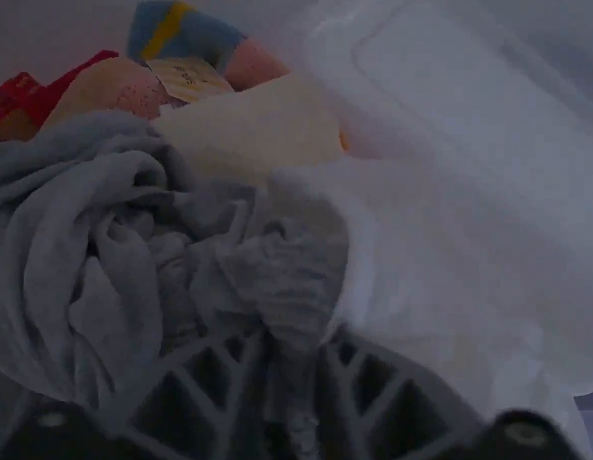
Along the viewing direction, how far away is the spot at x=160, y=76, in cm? approximately 27.8 cm
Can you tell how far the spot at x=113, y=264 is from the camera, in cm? approximately 13.8 cm
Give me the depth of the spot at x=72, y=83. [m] approximately 0.277 m
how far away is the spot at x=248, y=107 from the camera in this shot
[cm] approximately 25.5 cm
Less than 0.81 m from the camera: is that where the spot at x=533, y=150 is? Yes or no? yes
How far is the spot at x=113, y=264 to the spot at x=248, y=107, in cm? approximately 14.1 cm
